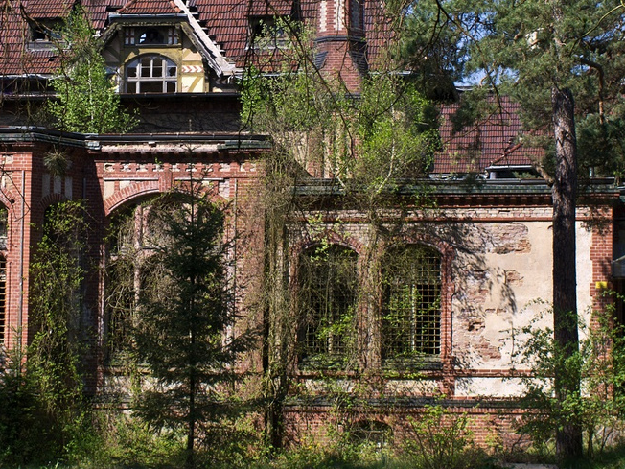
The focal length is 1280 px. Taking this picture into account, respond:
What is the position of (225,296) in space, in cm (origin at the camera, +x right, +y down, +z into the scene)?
(-116, 82, 1709)

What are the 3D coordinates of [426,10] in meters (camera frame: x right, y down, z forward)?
(1.60, -3.17, 18.10)

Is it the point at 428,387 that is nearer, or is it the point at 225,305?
the point at 225,305

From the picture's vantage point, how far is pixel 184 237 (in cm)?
1646

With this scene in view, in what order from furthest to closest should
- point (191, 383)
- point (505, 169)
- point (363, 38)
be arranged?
point (505, 169) → point (191, 383) → point (363, 38)

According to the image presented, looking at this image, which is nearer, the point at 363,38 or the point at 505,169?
the point at 363,38

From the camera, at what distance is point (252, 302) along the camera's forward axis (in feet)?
62.9

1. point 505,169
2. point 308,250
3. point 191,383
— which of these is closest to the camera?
point 191,383

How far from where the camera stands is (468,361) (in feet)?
71.3

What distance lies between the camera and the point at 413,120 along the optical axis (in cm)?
2031

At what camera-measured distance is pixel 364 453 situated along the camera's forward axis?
1909 cm

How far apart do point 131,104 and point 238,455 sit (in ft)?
52.7

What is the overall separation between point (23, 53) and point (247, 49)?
6.77 ft

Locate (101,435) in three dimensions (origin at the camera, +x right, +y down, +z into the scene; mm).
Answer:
(-2983, 2828, 18118)

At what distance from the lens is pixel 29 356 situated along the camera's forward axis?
17926 millimetres

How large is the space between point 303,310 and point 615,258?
6451 mm

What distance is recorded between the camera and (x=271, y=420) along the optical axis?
1919 cm

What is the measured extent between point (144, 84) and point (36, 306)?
47.9ft

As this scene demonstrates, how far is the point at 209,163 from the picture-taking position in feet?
70.9

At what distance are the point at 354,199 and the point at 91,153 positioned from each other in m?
4.72

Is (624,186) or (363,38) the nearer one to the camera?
(363,38)

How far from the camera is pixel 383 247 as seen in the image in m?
20.3

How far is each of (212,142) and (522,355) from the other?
6.15 m
